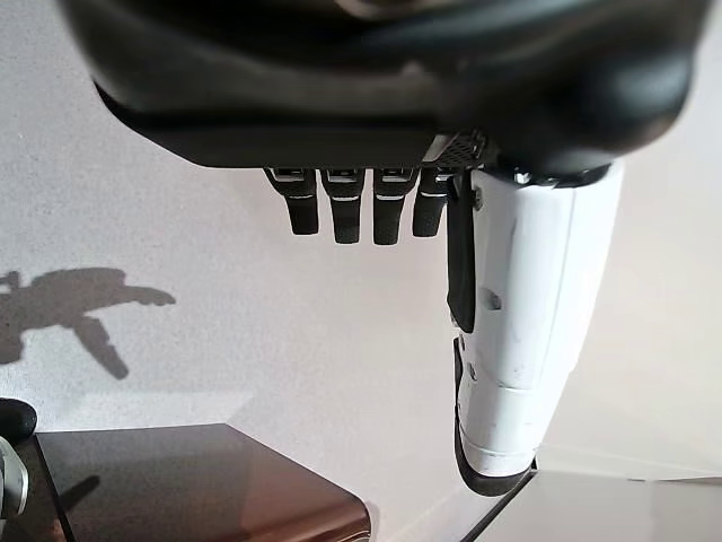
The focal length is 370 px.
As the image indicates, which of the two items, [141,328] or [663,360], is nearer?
[141,328]

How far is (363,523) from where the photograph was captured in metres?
0.393

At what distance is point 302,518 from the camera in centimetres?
35.3

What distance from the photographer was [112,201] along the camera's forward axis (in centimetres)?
61.0

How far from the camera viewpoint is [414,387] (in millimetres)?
1102

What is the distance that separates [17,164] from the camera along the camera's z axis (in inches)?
20.86

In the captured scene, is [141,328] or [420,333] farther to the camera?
[420,333]

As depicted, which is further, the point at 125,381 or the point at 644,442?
the point at 644,442

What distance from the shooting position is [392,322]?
108.5cm

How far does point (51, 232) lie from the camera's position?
0.542 metres

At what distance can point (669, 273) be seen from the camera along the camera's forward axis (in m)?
1.248

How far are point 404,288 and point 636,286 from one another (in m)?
0.859

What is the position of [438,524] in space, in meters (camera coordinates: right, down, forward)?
(0.194, 0.734, 1.046)

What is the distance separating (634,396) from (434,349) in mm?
801

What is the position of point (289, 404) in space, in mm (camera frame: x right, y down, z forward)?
(-173, 292, 778)

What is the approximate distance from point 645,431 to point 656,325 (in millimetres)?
405

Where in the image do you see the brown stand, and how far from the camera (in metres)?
(202,486), 0.395 metres

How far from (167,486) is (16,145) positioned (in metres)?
0.536
